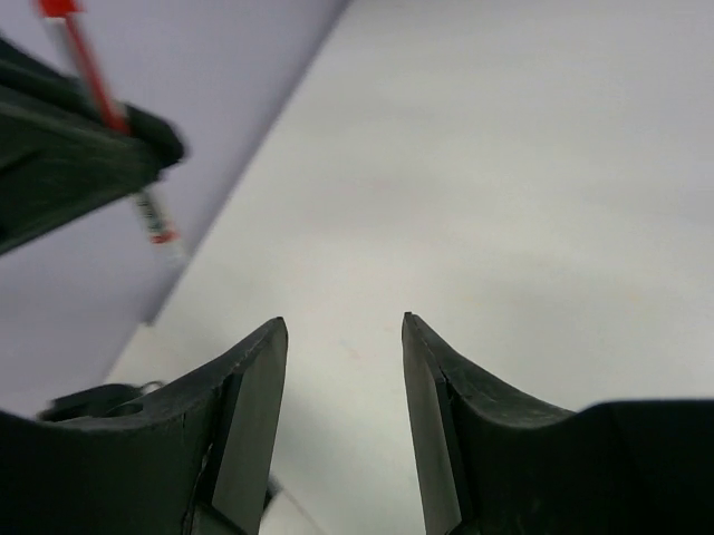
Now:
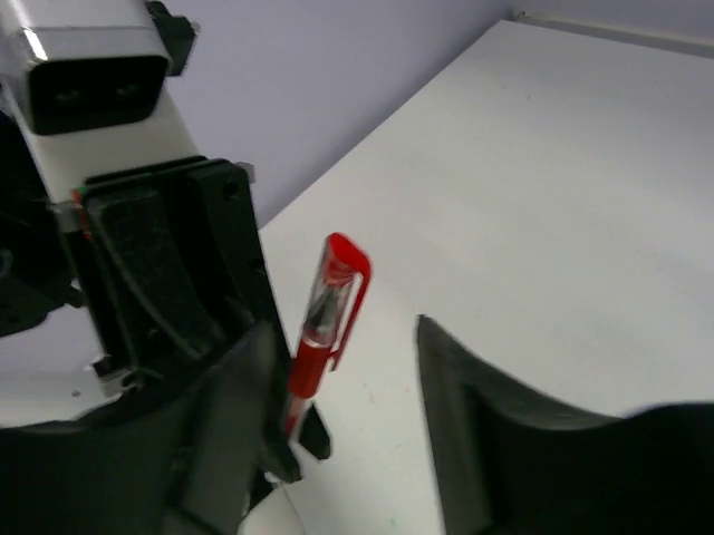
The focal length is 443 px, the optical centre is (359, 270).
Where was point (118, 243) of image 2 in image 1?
moved
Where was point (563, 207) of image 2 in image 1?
[468, 73]
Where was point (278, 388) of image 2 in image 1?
moved
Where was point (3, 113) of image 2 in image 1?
out of view
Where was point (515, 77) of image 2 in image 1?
out of view
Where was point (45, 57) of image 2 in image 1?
moved
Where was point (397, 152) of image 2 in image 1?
[291, 107]
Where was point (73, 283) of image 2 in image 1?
out of view
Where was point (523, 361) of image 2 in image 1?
[481, 235]
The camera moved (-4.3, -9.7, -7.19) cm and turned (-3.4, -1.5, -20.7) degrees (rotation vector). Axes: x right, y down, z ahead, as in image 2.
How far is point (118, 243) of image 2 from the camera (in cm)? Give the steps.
In image 1: it moved, so can't triangulate
Depth by eye ≈ 15.1 cm
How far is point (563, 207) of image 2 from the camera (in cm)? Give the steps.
In image 1: (468, 73)
Lens distortion: small
Without the rotation = (468, 73) rotated by (3.4, 1.5, 20.7) degrees = (553, 95)
Shift in y = 95 - 207 = -112 px
Pixels from centre = 95 - 270 = -175 px
Depth = (focal length · move down - pixels from centre · move ahead) / shift = (443 · (-9.7) - (-175) · (-7.19)) / (-112) = (-4297.1 - 1258.25) / (-112) = -5555.35 / (-112) = 49.6 cm
